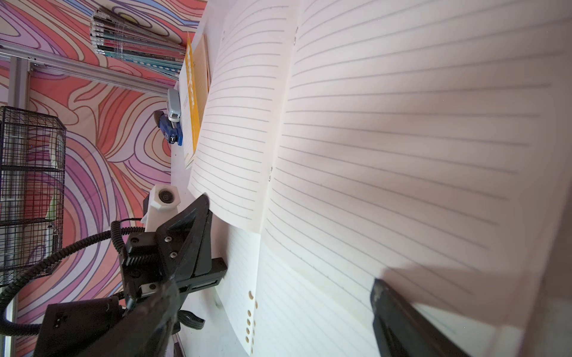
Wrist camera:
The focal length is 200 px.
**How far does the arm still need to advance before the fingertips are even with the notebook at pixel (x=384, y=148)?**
Around 30 mm to go.

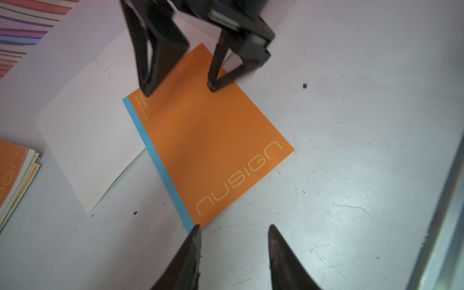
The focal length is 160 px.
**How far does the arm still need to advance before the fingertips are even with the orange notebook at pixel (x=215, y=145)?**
Around 126 mm to go.

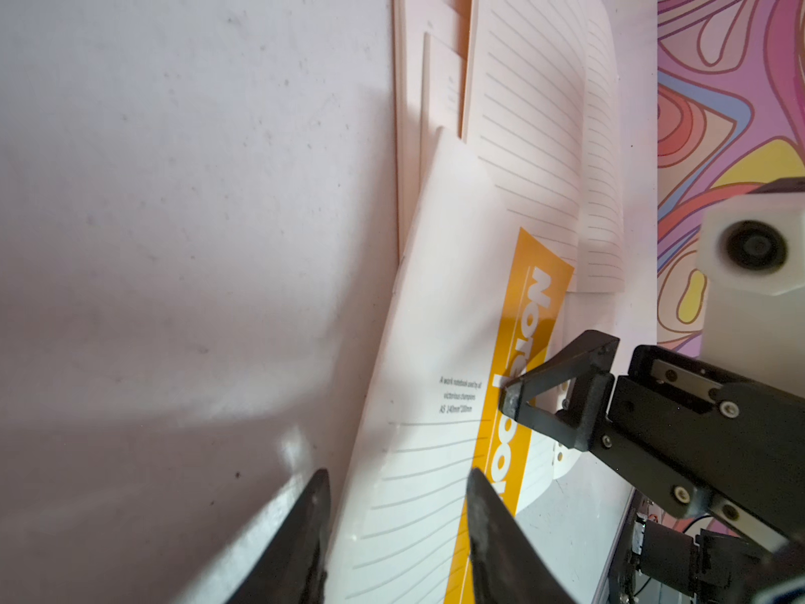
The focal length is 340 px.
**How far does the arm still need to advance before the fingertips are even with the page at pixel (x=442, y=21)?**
Around 102 mm to go.

